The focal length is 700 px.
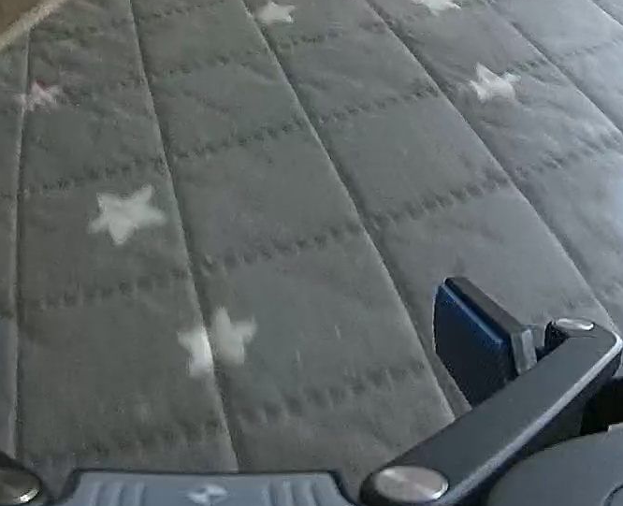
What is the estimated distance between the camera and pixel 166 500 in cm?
6.5

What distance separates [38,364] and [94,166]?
3.56 inches

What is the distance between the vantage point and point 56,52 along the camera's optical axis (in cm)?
31.3

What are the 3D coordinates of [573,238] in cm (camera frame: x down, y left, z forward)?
(-0.2, -8.8, 22.3)

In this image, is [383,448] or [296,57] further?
[296,57]

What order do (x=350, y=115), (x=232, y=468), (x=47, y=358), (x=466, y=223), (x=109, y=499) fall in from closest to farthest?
1. (x=109, y=499)
2. (x=232, y=468)
3. (x=47, y=358)
4. (x=466, y=223)
5. (x=350, y=115)

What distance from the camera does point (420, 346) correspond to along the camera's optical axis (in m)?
0.198

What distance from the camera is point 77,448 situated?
0.178 metres

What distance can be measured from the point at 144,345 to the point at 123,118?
0.115 meters

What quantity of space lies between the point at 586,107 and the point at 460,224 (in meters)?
0.090

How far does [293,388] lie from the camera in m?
0.191

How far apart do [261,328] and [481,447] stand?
13.2cm

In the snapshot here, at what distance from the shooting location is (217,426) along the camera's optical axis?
0.184m

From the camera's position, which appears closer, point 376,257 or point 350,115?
point 376,257

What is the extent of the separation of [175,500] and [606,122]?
0.813 ft

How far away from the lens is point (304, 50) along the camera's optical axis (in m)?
0.303

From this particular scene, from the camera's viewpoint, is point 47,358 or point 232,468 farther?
point 47,358

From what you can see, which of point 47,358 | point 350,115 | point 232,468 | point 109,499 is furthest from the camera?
point 350,115

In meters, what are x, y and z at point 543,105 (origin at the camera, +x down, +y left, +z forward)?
(-0.056, -0.096, 0.270)

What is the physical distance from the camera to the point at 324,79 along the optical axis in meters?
0.289

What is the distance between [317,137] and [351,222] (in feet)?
0.154

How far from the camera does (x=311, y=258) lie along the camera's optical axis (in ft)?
0.731

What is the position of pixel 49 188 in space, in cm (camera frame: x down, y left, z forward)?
(-2.3, 9.8, 24.8)
